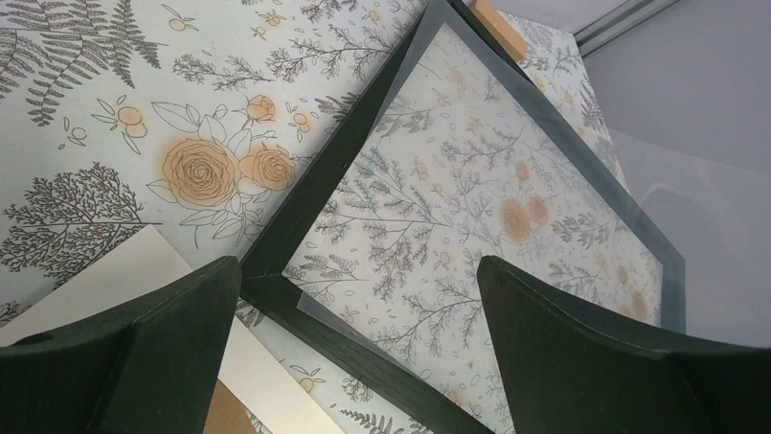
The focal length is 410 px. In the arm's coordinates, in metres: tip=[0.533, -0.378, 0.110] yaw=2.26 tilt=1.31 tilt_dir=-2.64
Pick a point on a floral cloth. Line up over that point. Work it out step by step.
Floral cloth: at (160, 88)
Where the gripper would land: (275, 292)
Offset right in the image ≈ -0.071 m
Offset up in the image ≈ 0.104 m
Image right, in the arm's axes = (cos(yaw), sin(yaw)) = (cos(2.26), sin(2.26)) = (-0.636, 0.772)
Image up, in the arm's axes = (-sin(yaw), cos(yaw)) = (-0.772, -0.636)
Move = offset right × image right + offset up × image up = -0.071 × (-0.636, 0.772) + 0.104 × (-0.772, -0.636) = (-0.035, -0.121) m
Target = tip + move = (0.533, -0.378) + (-0.035, -0.121) = (0.498, -0.499) m
Length of the move = √((-0.035)² + (-0.121)²) = 0.126 m
Already lined up (within 0.02 m)? 0.126 ≥ 0.02, so no
